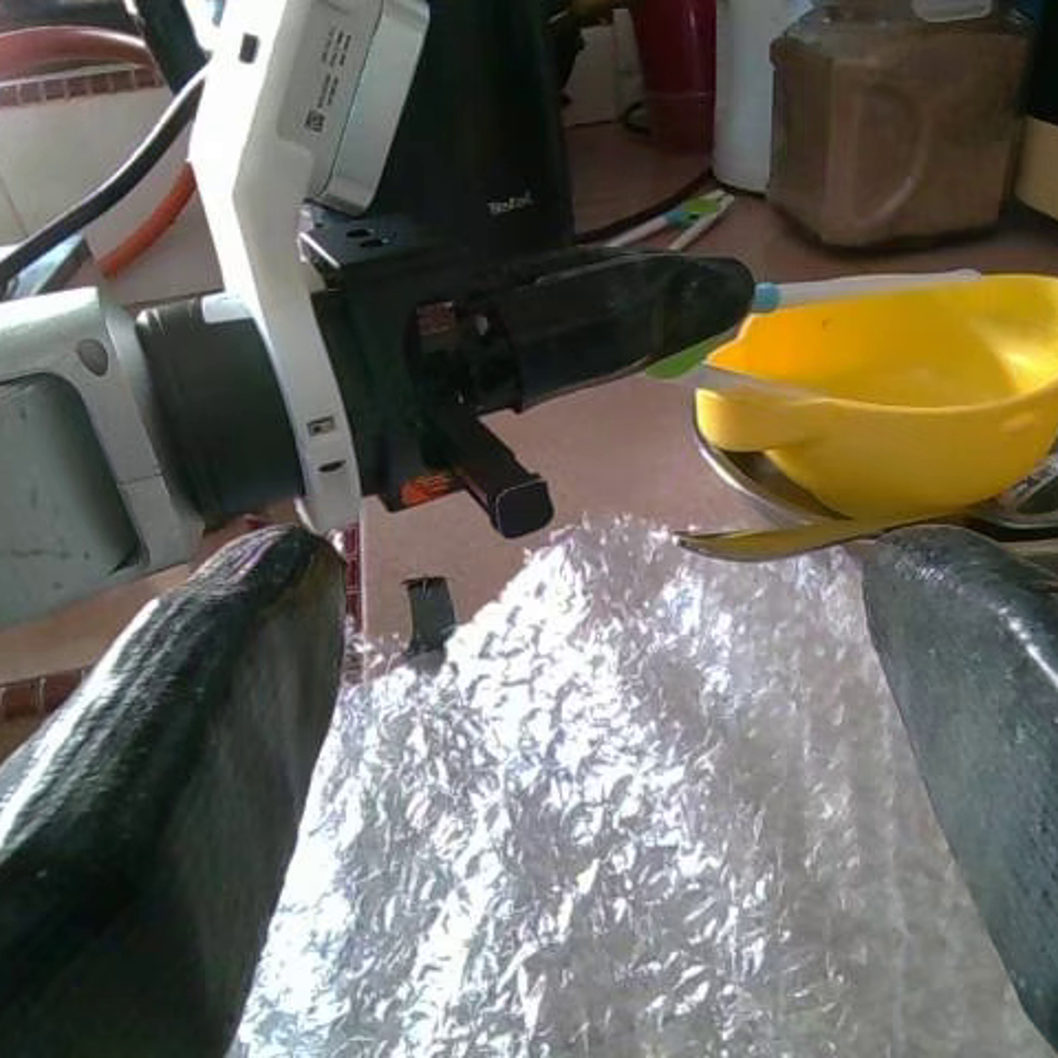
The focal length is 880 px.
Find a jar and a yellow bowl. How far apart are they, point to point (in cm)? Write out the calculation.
Jar: at (895, 111), depth ≈ 44.0 cm
Yellow bowl: at (995, 347), depth ≈ 30.5 cm
Offset in the image plane ≈ 14.6 cm
Depth offset = 44.0 − 30.5 = 13.5 cm
Distance = √(offset in the image plane² + depth offset²) = √(14.6² + 13.5²) = 19.9 cm
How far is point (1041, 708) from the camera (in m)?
0.07
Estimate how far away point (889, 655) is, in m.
0.10
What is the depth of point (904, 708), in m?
0.09
